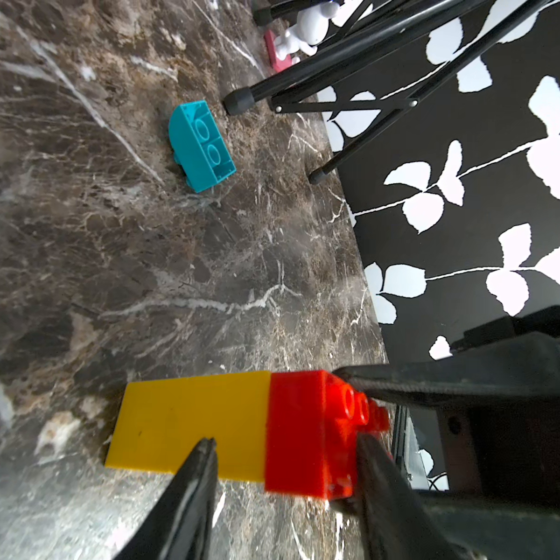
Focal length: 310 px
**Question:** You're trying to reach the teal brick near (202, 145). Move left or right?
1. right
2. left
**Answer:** 2.

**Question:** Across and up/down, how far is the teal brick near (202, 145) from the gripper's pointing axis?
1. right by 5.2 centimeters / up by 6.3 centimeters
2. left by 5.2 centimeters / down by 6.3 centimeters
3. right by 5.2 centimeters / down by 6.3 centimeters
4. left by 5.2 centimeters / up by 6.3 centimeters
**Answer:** 4.

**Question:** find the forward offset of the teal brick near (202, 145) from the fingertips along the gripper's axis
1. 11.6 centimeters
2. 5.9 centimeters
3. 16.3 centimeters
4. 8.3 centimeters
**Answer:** 3.

